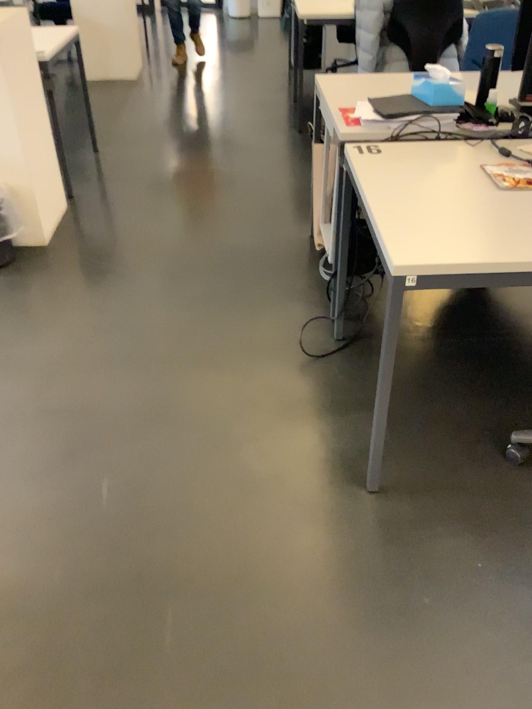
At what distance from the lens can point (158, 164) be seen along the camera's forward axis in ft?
13.2

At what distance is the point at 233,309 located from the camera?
264 centimetres

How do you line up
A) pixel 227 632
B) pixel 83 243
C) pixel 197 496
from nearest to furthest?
pixel 227 632 < pixel 197 496 < pixel 83 243

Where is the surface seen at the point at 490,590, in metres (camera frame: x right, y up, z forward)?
(0.55, -0.57, 1.57)

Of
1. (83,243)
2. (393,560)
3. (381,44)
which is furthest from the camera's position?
(381,44)

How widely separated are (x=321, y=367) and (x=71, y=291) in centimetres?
117

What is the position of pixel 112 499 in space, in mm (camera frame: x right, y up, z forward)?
(-431, -409, 1825)

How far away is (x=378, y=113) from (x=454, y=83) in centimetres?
29

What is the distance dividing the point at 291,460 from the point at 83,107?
3.09m

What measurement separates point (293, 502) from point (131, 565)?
469 mm

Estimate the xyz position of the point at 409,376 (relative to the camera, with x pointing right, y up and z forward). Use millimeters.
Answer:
(499, -75, 2254)

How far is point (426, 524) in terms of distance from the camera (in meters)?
1.74

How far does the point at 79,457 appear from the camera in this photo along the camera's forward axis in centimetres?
196

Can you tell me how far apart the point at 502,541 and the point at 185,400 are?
1.07 meters

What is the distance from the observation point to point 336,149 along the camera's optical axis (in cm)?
251

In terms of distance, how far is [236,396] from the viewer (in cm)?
219

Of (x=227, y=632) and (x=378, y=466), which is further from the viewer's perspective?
(x=378, y=466)

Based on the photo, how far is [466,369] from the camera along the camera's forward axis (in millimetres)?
2277

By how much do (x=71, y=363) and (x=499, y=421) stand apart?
4.90ft

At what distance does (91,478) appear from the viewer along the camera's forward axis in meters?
1.89

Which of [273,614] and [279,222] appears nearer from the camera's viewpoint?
[273,614]

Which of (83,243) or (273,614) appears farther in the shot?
(83,243)

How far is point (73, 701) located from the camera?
54.0 inches
